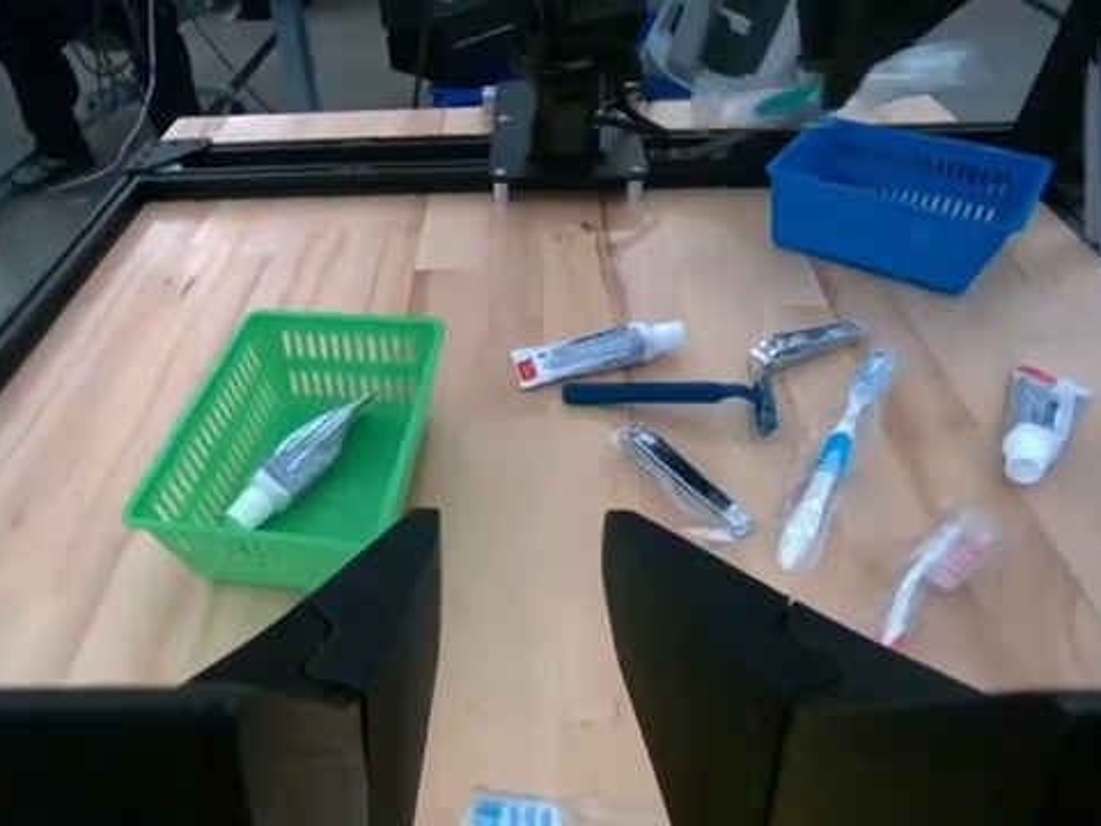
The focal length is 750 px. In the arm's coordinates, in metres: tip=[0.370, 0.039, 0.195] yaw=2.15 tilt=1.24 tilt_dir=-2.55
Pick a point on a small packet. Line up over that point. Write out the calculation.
Small packet: pixel (723, 524)
Spot straight below the gripper: below the picture
Error right in the picture ≈ 0.106 m
Error up in the picture ≈ 0.172 m
Picture right, in the arm's axes = (cos(yaw), sin(yaw)) = (cos(2.15), sin(2.15)) = (-0.547, 0.837)
Picture up, in the arm's axes = (-sin(yaw), cos(yaw)) = (-0.837, -0.547)
Move = error right · picture right + error up · picture up = 0.106 · (-0.547, 0.837) + 0.172 · (-0.837, -0.547) = (-0.202, -0.005) m
New position = tip + move = (0.370, 0.039) + (-0.202, -0.005) = (0.168, 0.034) m
Length of the move = √((-0.202)² + (-0.005)²) = 0.202 m
Lined up before moving (within 0.02 m)? 0.202 ≥ 0.02, so no
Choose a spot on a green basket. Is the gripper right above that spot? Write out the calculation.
Green basket: pixel (306, 359)
Spot straight below the gripper: below the picture
Error right in the picture ≈ -0.104 m
Error up in the picture ≈ 0.274 m
Picture right, in the arm's axes = (cos(yaw), sin(yaw)) = (cos(2.15), sin(2.15)) = (-0.547, 0.837)
Picture up, in the arm's axes = (-sin(yaw), cos(yaw)) = (-0.837, -0.547)
Move = error right · picture right + error up · picture up = -0.104 · (-0.547, 0.837) + 0.274 · (-0.837, -0.547) = (-0.172, -0.237) m
New position = tip + move = (0.370, 0.039) + (-0.172, -0.237) = (0.198, -0.198) m
Length of the move = √((-0.172)² + (-0.237)²) = 0.293 m
Lined up (within 0.02 m)? 0.293 ≥ 0.02, so no
